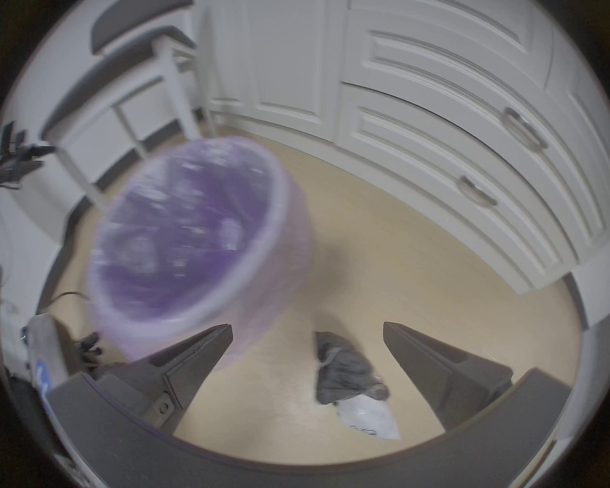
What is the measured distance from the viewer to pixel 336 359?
0.624 ft

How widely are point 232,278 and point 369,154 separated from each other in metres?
0.462

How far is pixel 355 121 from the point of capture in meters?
0.351

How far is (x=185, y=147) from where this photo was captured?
174 mm

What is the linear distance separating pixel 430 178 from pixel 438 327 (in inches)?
13.76

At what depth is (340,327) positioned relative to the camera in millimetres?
293

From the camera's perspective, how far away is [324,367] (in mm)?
180

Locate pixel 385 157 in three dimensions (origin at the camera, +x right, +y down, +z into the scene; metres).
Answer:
(0.212, -0.229, 0.376)

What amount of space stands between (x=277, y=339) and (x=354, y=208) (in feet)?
1.204

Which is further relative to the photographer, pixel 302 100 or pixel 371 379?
pixel 302 100

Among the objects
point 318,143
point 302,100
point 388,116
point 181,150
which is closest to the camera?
point 181,150

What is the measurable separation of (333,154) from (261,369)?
592 millimetres

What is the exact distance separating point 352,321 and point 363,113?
472mm

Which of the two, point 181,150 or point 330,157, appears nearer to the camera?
point 181,150

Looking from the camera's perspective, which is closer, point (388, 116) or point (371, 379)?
point (371, 379)

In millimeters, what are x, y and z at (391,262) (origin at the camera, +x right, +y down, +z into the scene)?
(202, 41, 354)

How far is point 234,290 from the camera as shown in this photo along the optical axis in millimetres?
95

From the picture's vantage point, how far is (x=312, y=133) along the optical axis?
46.5 cm

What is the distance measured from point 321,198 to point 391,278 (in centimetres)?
27.5

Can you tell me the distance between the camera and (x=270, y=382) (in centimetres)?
24.2

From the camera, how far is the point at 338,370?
18.1cm

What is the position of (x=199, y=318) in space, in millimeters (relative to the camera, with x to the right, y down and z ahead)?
(-63, 44, 84)

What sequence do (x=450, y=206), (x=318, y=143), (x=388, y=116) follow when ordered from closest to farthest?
(x=388, y=116) → (x=450, y=206) → (x=318, y=143)
